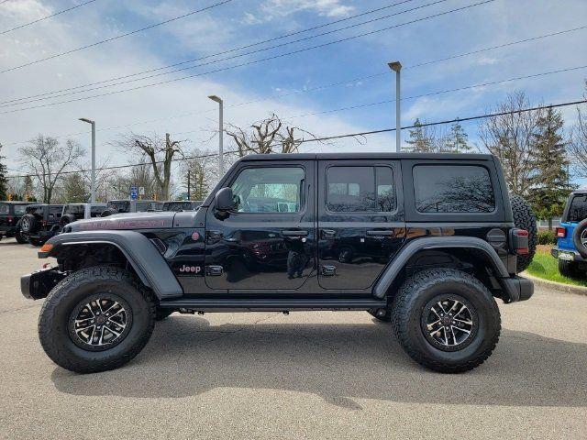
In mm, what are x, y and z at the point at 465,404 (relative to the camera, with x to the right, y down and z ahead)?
(1281, 1377, 3070)

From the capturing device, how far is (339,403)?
306cm

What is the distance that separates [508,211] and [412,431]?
2325mm

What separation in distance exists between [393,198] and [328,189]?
2.03ft

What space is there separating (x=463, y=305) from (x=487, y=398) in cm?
81

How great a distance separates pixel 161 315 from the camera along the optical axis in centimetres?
523

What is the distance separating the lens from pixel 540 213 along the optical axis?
28234 millimetres

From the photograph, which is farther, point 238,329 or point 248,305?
point 238,329

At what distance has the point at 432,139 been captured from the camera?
28.8 metres

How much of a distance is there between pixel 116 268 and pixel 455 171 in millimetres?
3376

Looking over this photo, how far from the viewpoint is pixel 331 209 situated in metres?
3.91

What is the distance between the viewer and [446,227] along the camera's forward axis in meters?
3.87

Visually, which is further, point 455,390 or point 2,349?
point 2,349

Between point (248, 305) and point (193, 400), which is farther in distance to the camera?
point (248, 305)

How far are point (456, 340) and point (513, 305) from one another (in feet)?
10.3

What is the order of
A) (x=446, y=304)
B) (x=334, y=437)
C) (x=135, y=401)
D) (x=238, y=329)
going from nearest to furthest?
(x=334, y=437), (x=135, y=401), (x=446, y=304), (x=238, y=329)

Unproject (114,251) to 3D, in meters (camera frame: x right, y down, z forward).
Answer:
(-1.76, 0.31, 4.04)

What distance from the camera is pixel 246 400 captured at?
311 centimetres

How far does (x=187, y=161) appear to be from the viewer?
135 ft

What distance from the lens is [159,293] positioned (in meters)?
3.70

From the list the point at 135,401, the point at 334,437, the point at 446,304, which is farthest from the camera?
the point at 446,304

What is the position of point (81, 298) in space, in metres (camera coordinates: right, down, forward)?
(-1.89, 0.70, 3.66)

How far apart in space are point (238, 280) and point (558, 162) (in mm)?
25135
